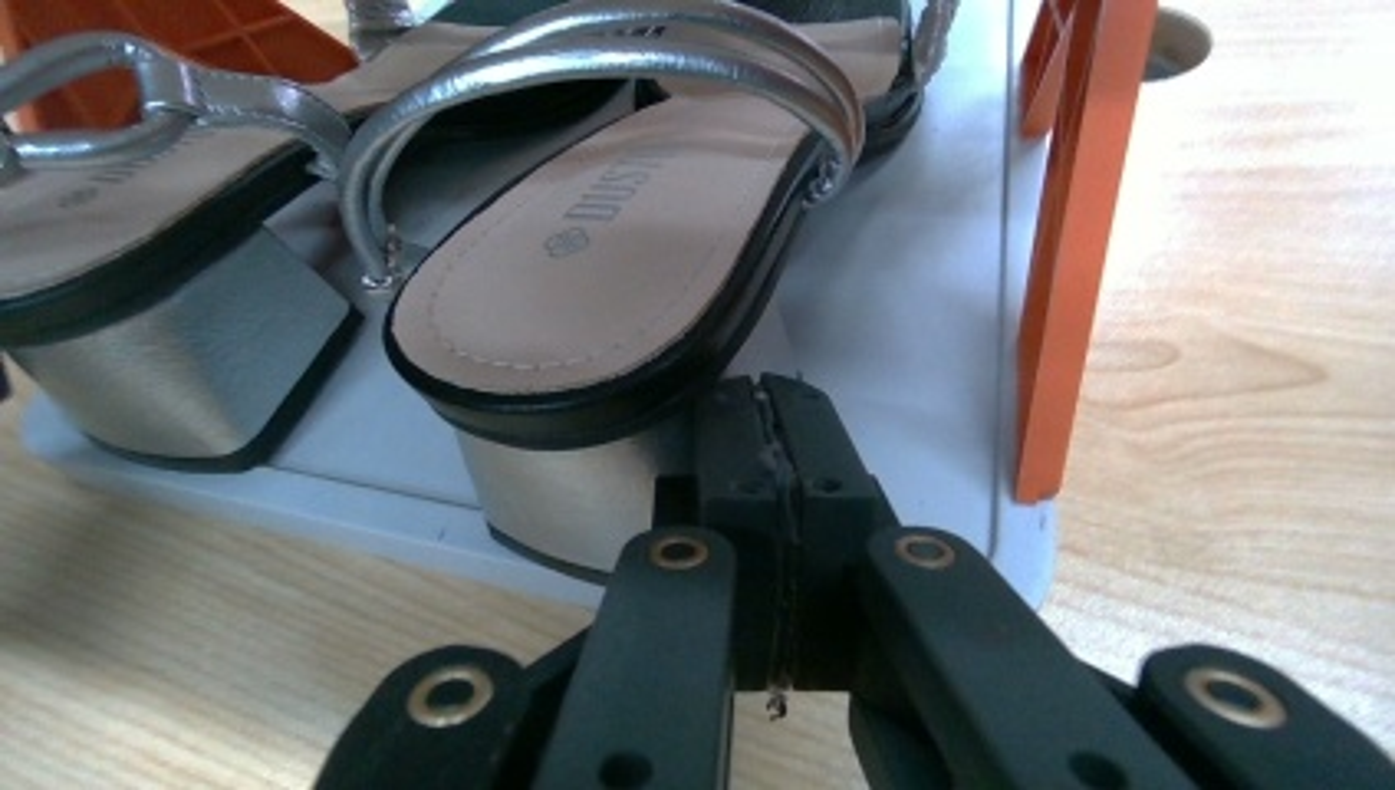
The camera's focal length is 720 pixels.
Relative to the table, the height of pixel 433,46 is 1 inch.
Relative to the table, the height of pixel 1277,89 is 0 inches.
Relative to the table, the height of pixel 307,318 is 1 inch.
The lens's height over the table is 5 inches.
